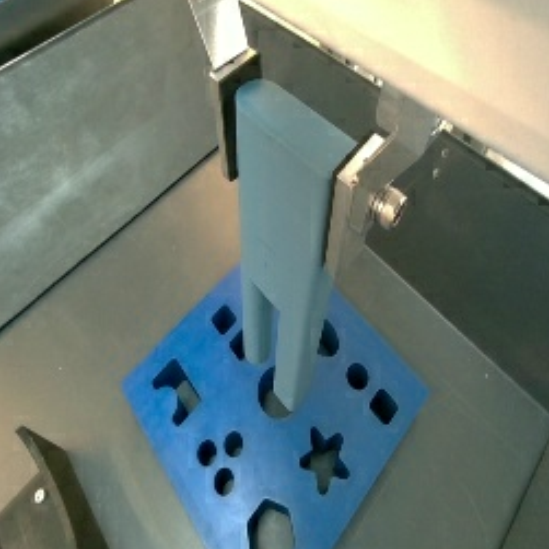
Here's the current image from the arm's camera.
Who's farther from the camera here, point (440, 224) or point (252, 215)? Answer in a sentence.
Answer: Between point (440, 224) and point (252, 215), the more distant from the lens is point (440, 224).
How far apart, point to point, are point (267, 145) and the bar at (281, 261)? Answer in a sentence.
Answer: Measured in 3D, the distance from point (267, 145) to the bar at (281, 261) is 4 cm.
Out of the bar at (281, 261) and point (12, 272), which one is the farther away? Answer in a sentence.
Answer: When the bar at (281, 261) and point (12, 272) are compared by camera distance, the farther is point (12, 272).
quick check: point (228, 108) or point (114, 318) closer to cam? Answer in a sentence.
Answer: Looking at point (228, 108) and point (114, 318), the camera sits closer to point (228, 108).
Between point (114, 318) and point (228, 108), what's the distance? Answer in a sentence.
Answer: The actual distance between point (114, 318) and point (228, 108) is close to 38 cm.
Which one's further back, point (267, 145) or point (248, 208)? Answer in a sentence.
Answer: Ranking point (267, 145) and point (248, 208) by depth, the farther comes out as point (248, 208).
